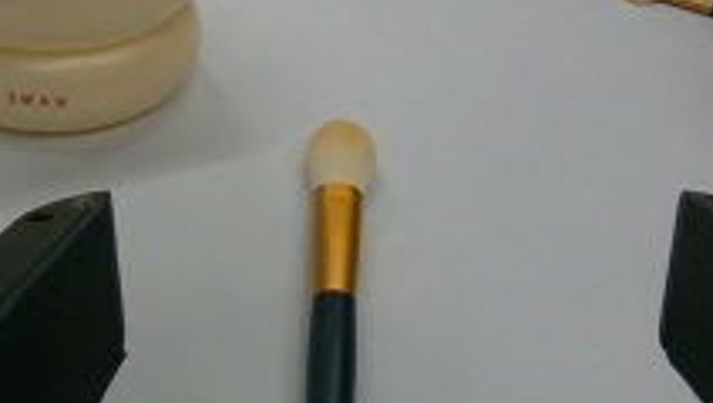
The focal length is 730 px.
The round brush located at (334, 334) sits 19.6 cm from the camera.
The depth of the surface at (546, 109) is 31.9 cm.
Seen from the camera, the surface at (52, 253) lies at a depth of 8.0 cm.
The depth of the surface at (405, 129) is 28.8 cm.
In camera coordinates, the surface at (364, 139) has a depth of 25.6 cm.
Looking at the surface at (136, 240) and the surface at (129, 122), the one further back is the surface at (129, 122).
